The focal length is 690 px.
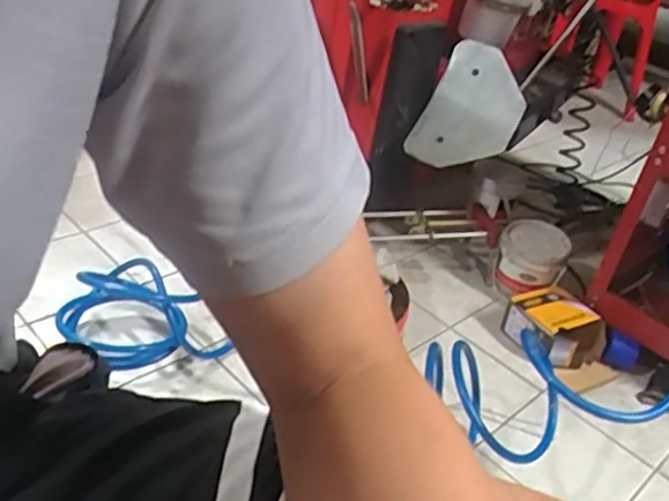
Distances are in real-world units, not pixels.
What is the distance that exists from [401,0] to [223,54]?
38.51 inches

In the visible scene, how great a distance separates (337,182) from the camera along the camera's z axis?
0.948 ft

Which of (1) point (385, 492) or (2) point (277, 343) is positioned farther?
(2) point (277, 343)

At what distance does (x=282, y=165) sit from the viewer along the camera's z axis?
0.265 m

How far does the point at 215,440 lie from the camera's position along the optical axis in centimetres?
37.1

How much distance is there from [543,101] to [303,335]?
1.145 m

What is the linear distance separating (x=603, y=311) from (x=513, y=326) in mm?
169

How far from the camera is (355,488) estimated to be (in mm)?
278

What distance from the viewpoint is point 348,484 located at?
11.07 inches

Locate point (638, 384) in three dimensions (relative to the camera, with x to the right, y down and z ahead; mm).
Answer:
(518, 229, 1167)

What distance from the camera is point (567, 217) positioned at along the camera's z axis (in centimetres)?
159.6

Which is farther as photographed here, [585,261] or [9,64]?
[585,261]

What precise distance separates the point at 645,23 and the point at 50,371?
78.61 inches

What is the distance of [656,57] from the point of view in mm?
2020

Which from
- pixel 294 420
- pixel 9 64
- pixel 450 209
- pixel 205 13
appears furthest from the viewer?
pixel 450 209

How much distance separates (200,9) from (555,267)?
43.77 inches

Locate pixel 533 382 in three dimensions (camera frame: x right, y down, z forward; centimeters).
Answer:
(32.5, 21.6, 112.0)

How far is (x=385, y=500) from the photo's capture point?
0.270 m

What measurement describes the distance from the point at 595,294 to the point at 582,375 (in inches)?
5.70

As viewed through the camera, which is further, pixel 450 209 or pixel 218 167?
pixel 450 209

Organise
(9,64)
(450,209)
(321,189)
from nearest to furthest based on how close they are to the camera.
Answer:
(9,64), (321,189), (450,209)

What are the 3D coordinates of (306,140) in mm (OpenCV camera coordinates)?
(-11, -44, 271)

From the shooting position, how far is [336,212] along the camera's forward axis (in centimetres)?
28.4
